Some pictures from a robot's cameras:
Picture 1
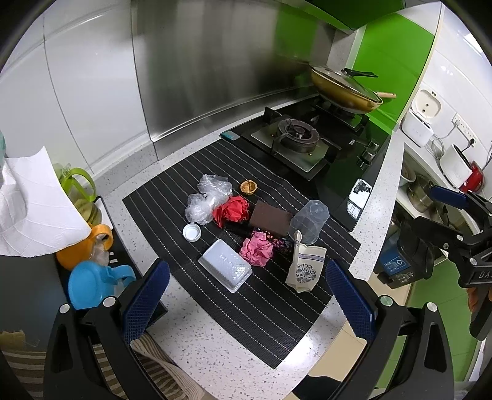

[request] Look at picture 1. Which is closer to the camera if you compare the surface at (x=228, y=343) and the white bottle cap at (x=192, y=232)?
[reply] the surface at (x=228, y=343)
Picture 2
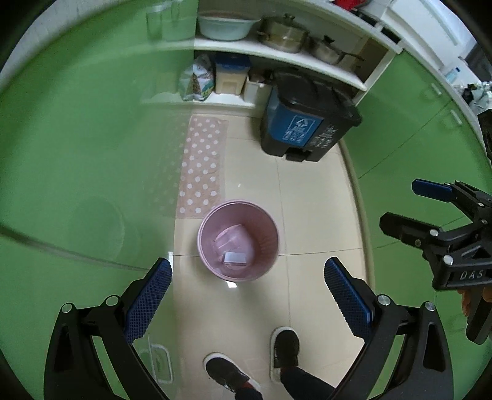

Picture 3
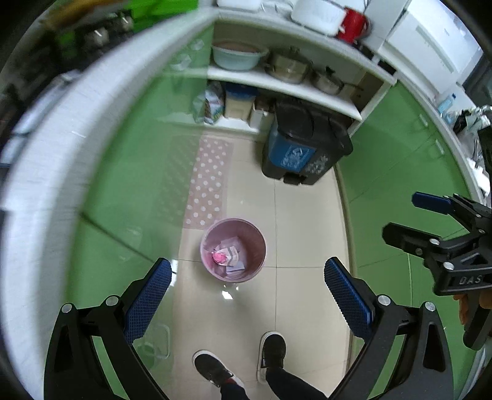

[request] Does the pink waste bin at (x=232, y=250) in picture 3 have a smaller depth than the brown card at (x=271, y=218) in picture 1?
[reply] no
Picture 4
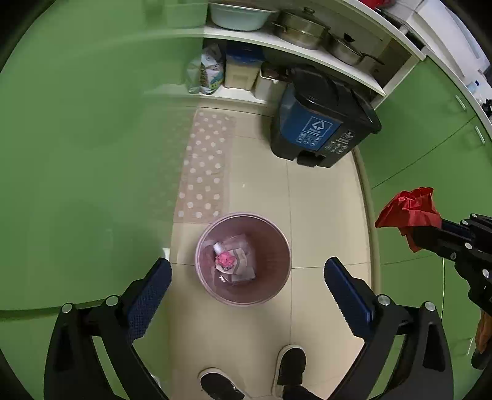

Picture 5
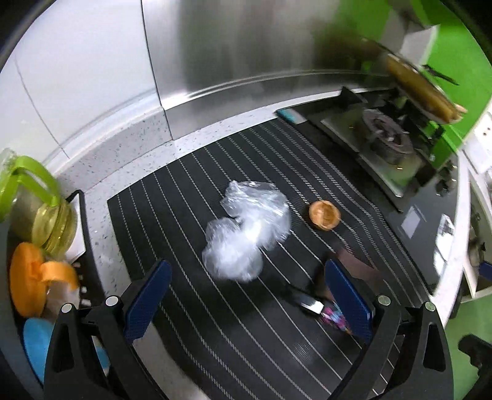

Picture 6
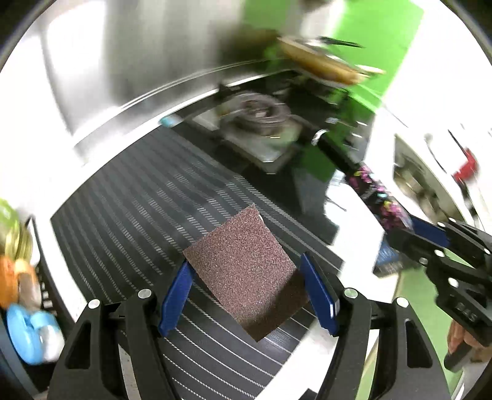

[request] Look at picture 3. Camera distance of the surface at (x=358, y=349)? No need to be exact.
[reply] around 27 inches
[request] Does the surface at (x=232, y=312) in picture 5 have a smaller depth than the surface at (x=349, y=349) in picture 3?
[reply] yes
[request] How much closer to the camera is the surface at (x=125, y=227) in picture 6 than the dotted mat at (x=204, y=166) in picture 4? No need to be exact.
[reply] 21 inches
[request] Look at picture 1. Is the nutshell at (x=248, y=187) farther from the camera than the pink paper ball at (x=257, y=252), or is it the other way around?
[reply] the nutshell
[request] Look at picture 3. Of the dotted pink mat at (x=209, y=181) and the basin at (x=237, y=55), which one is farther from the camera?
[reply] the dotted pink mat
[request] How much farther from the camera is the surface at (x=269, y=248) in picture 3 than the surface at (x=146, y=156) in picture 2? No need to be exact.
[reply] 23 inches
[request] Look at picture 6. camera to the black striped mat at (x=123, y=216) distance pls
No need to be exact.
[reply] around 10 inches
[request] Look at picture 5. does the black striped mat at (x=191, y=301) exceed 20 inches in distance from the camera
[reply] no
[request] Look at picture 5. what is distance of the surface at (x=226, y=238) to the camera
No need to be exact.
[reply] around 6 inches
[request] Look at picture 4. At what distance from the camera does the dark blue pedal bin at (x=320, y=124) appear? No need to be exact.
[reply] around 24 inches
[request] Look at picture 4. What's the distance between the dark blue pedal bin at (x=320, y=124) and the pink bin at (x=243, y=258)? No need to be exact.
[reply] around 21 inches
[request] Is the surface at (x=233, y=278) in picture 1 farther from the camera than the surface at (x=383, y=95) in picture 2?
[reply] no
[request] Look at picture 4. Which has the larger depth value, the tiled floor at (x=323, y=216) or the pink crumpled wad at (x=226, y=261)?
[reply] the tiled floor
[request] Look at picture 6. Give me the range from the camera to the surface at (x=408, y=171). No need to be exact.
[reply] around 34 inches
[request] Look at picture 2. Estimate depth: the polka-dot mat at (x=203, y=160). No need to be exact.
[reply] around 34 inches
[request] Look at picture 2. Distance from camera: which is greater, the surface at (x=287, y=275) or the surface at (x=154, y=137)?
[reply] the surface at (x=287, y=275)
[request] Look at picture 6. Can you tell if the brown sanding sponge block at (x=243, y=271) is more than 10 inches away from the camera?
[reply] no
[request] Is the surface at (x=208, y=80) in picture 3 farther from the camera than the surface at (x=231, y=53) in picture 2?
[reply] yes
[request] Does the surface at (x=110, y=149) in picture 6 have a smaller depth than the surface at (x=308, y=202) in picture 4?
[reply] yes
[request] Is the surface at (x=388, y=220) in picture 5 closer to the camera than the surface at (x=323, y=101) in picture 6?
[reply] yes
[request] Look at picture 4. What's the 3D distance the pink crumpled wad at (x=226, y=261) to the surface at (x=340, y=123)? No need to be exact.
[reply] around 24 inches
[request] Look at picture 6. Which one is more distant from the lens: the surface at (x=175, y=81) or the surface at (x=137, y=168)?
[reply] the surface at (x=175, y=81)
